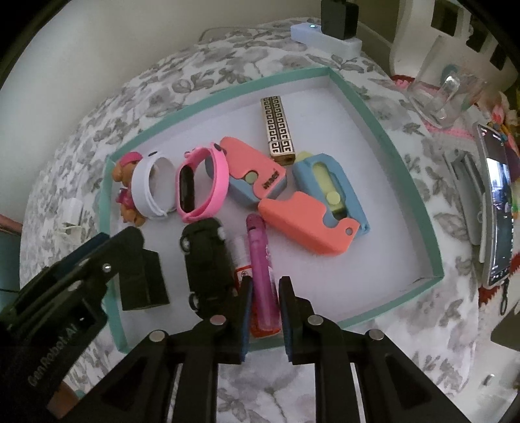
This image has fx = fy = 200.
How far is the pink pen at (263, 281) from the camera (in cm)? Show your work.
Real size: about 8.2 cm
Endpoints: (254, 213), (270, 333)
Apparent size = sqrt((270 - 254)^2 + (333 - 213)^2) = 121 px
Distance = focal length * real size / apparent size = 200 * 8.2 / 121 = 13.6 cm
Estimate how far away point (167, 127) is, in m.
0.187
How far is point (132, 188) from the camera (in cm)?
14.1
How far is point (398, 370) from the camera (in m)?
0.046
